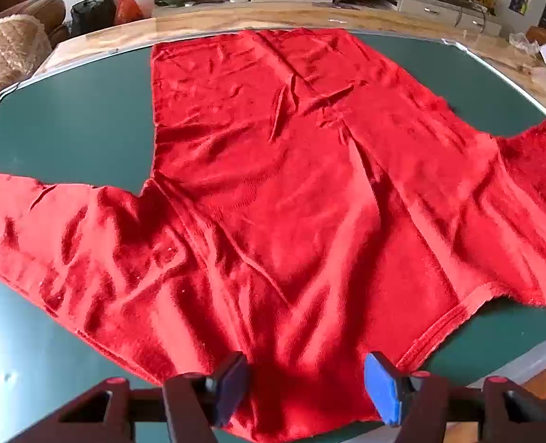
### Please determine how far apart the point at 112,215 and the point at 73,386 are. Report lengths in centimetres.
Measured in 3D, the distance from the point at 112,215 to the point at 73,386 is 11.1 cm.

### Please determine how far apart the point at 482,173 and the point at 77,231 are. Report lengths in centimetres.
Measured in 3D, the distance from the point at 482,173 to the point at 77,231 is 33.7 cm.

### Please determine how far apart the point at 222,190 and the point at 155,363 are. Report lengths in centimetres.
Measured in 3D, the distance from the point at 222,190 to the point at 155,363 is 12.9 cm.

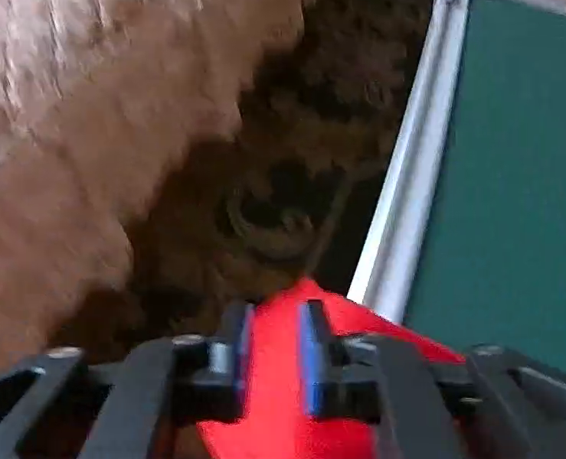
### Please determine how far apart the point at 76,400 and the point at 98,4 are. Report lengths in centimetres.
Measured in 3D, the distance from the point at 76,400 to the point at 98,4 is 51.1 cm.

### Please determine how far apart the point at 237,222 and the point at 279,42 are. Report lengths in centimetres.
Measured in 3D, the distance from the point at 237,222 to the point at 279,42 is 26.9 cm.

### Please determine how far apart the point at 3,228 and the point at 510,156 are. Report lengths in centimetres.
Measured in 3D, the distance from the point at 3,228 to the point at 510,156 is 39.1 cm.

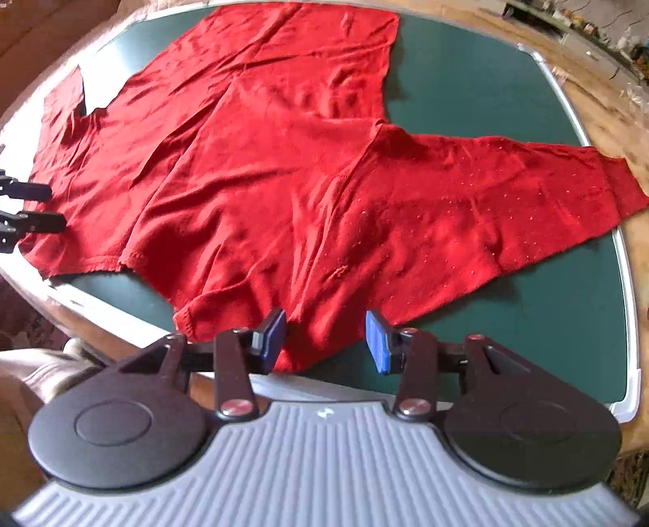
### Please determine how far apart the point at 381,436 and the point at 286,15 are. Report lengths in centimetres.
Measured in 3D, the distance from the point at 381,436 to the point at 286,15 is 50.8 cm.

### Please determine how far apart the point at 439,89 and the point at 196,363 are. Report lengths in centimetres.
Measured in 3D, the distance from the point at 439,89 to the point at 196,363 is 32.7 cm.

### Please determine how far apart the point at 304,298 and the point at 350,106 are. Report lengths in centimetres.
Measured in 3D, the distance from the point at 304,298 to the point at 350,106 is 18.0 cm.

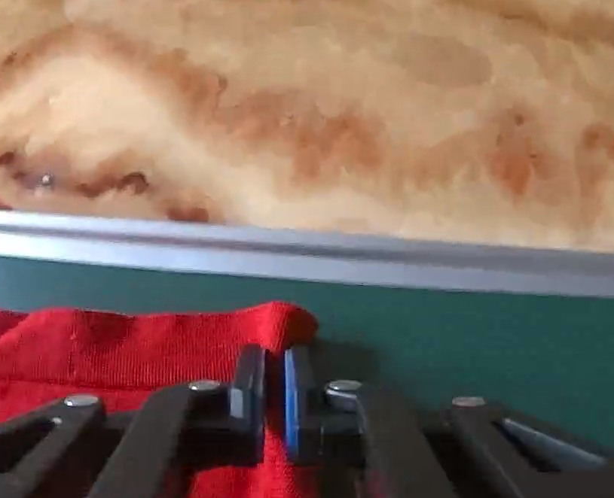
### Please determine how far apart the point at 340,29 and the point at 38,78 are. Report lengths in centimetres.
Measured in 3D, the distance from the point at 340,29 to the point at 38,78 is 16.7 cm.

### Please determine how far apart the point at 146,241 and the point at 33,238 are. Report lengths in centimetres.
Measured in 3D, the distance from the point at 146,241 to the point at 33,238 is 4.7 cm.

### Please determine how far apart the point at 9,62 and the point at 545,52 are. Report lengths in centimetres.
Measured in 3D, the distance from the point at 9,62 to the point at 545,52 is 30.8 cm.

